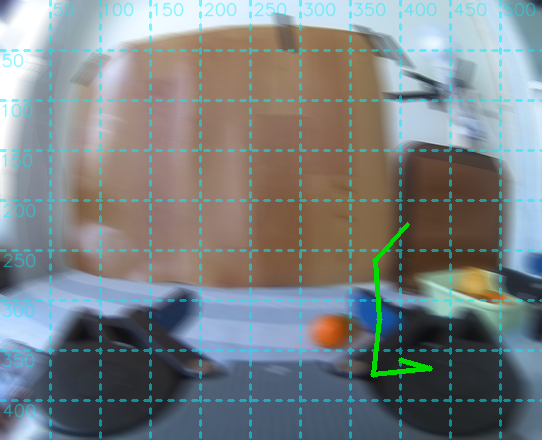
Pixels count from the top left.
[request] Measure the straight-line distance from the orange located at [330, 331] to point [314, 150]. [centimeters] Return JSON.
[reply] {"result_cm": 34.6}
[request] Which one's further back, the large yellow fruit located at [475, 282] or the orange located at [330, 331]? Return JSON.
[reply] {"result": "large yellow fruit"}
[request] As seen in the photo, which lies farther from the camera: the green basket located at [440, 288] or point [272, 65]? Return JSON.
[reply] {"result": "point [272, 65]"}
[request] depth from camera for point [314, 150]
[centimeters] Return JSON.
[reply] {"result_cm": 46.9}
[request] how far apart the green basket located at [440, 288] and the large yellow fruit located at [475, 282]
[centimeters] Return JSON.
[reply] {"result_cm": 10.3}
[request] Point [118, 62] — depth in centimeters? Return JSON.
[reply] {"result_cm": 42.7}
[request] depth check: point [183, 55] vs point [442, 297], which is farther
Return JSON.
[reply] {"result": "point [183, 55]"}
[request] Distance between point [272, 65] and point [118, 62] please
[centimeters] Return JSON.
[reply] {"result_cm": 39.4}
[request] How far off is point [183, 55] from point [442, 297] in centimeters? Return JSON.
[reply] {"result_cm": 66.7}
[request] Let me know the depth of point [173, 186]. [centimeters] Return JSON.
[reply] {"result_cm": 48.3}
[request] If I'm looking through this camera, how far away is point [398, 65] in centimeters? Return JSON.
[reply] {"result_cm": 44.2}
